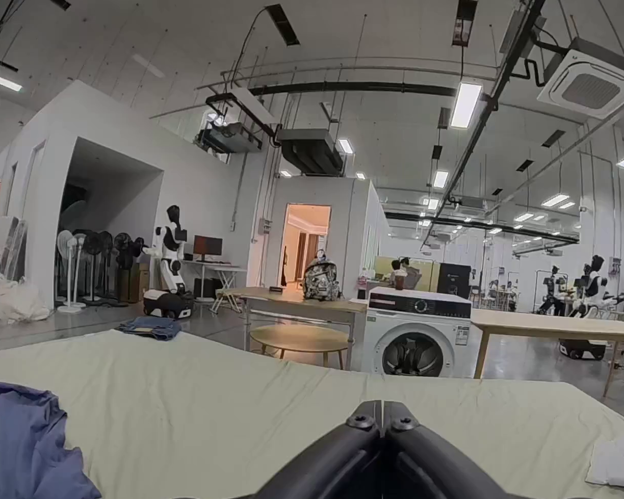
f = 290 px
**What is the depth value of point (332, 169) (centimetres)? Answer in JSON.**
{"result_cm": 677.3}

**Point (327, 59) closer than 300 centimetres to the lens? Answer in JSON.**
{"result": false}

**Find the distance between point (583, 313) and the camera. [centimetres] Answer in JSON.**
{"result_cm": 286.2}

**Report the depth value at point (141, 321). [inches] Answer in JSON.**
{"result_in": 48.8}

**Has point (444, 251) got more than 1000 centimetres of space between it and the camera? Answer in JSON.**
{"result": false}

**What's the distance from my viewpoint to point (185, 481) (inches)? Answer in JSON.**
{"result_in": 15.1}

